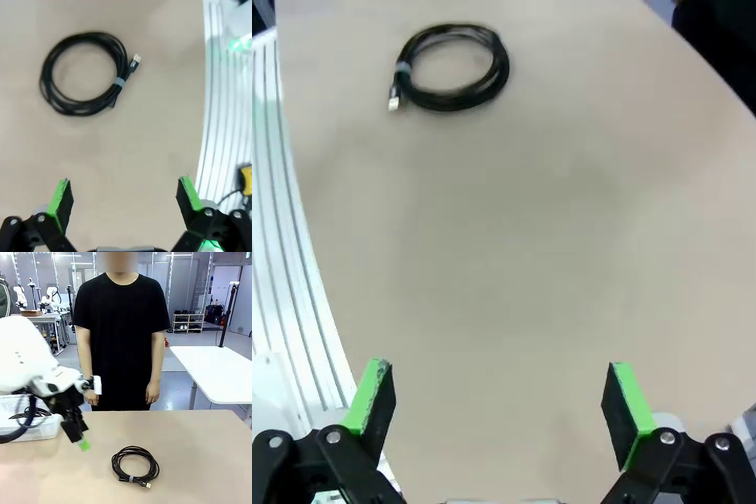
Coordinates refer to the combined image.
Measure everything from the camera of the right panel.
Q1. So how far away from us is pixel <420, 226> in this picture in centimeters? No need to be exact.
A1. 38 cm

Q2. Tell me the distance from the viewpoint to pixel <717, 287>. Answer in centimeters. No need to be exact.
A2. 36 cm

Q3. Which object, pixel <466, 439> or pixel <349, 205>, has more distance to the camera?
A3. Pixel <349, 205>

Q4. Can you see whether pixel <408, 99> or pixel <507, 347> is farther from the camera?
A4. Pixel <408, 99>

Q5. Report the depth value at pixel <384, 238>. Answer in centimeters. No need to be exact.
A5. 37 cm

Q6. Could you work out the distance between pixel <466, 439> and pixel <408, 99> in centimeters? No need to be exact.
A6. 39 cm

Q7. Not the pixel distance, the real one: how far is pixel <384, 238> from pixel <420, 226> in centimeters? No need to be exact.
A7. 4 cm

